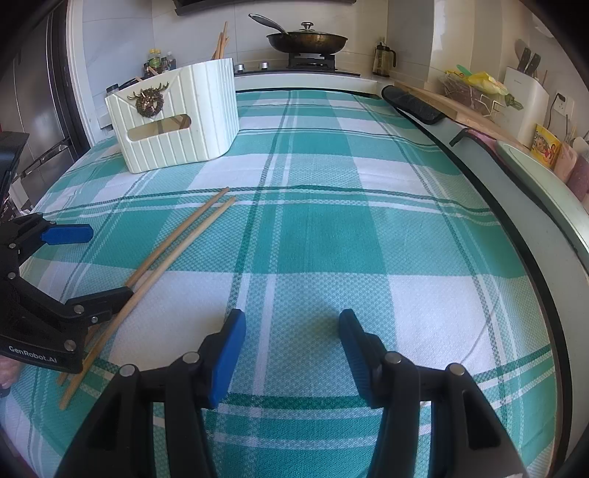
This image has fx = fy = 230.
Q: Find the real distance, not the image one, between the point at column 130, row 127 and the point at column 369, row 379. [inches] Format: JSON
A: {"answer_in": 12.9}
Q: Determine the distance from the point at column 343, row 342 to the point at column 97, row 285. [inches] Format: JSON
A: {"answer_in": 7.5}
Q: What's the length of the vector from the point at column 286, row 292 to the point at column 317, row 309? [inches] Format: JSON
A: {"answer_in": 0.8}
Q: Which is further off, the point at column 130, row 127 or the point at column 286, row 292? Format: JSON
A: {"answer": "point at column 130, row 127"}
